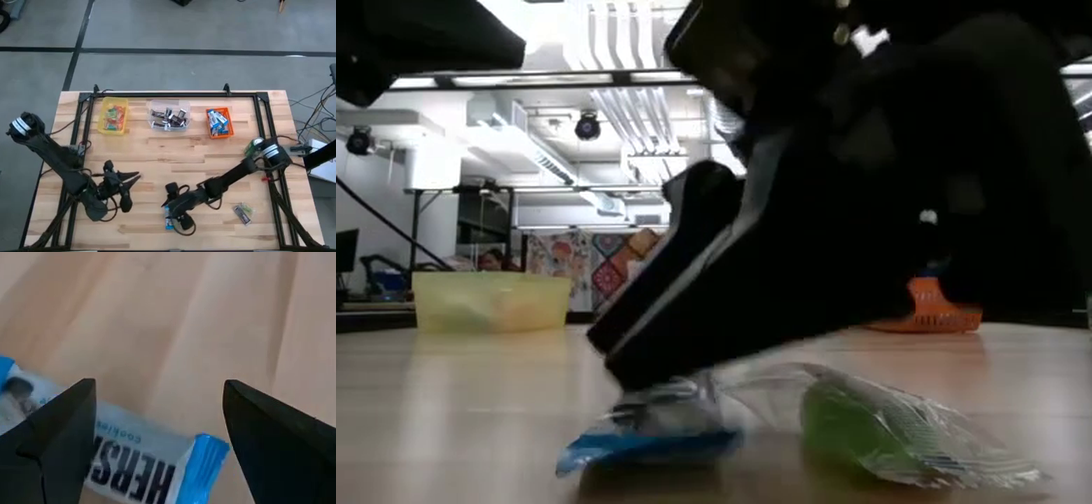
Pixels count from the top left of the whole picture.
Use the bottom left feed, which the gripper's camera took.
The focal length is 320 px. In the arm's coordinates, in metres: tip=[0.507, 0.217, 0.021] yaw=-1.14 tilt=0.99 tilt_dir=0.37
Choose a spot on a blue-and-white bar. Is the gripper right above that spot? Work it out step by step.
Blue-and-white bar: pixel (132, 466)
Where the gripper would land: (162, 414)
Offset right in the image ≈ -0.011 m
Offset up in the image ≈ -0.022 m
Image right, in the arm's axes = (cos(yaw), sin(yaw)) = (cos(-1.14), sin(-1.14)) = (0.418, -0.909)
Image up, in the arm's axes = (-sin(yaw), cos(yaw)) = (0.909, 0.418)
Move = offset right * image right + offset up * image up = -0.011 * (0.418, -0.909) + (-0.022) * (0.909, 0.418) = (-0.025, 0.001) m
Goal = tip + move = (0.507, 0.217) + (-0.025, 0.001) = (0.482, 0.218) m
Distance to move = sqrt((-0.025)^2 + 0.001^2) = 0.025 m
Lined up (within 0.02 m)? 0.025 >= 0.02, so no
